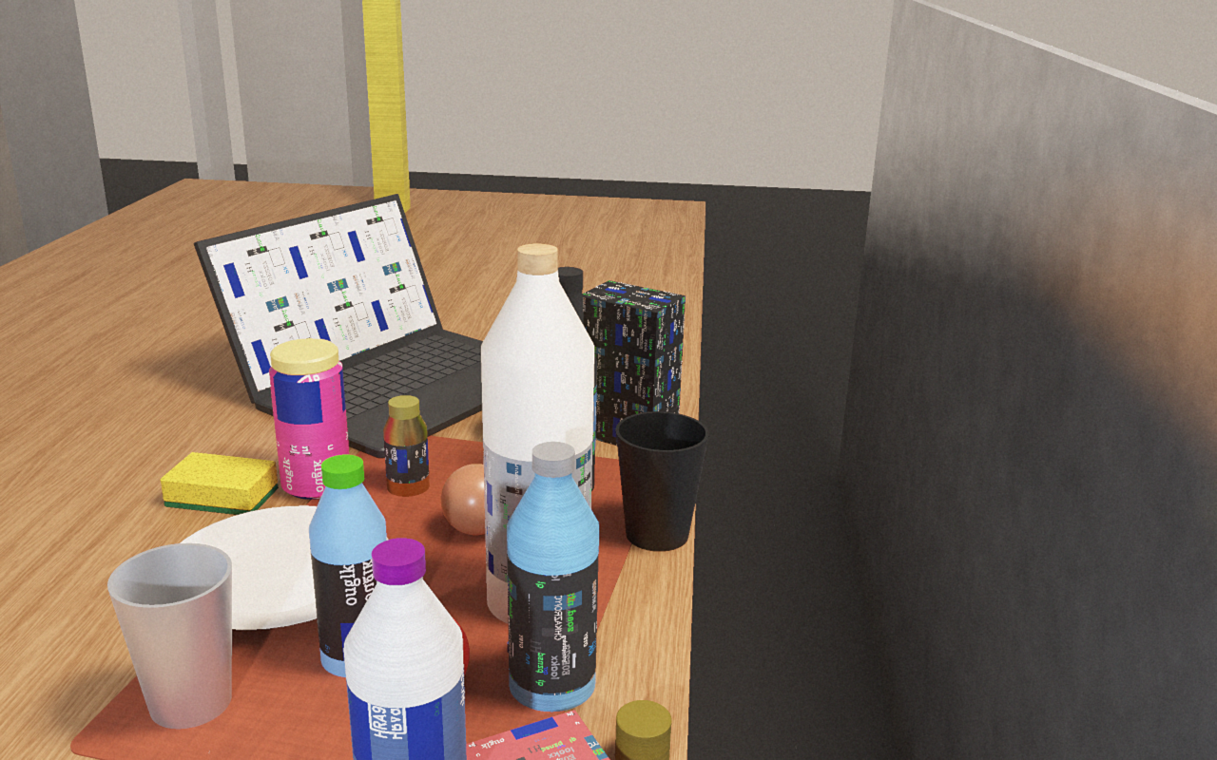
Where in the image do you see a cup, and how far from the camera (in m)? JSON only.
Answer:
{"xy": [660, 476], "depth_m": 0.966}

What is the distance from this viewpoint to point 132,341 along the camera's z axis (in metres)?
1.471

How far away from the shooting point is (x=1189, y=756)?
29.27 inches

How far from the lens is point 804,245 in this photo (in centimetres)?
437.2

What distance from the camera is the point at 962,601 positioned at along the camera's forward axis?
135.7 cm

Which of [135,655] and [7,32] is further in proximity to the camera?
[7,32]

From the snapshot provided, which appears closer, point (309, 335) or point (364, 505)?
point (364, 505)

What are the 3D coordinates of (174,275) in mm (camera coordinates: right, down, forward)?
(-699, -169, 1745)

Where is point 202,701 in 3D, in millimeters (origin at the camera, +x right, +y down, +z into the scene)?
(-288, 229, 770)

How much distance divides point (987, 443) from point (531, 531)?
736 mm

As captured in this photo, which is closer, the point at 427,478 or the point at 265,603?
the point at 265,603

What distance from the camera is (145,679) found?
2.478 ft

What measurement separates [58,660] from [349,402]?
1.591ft

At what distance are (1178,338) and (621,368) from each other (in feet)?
1.814

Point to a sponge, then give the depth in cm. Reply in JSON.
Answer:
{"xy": [220, 484], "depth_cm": 104.4}

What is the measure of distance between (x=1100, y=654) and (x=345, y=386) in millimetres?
864

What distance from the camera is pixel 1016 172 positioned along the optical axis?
122.9cm

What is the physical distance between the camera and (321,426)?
105.0cm

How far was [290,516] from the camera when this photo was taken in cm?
102.1
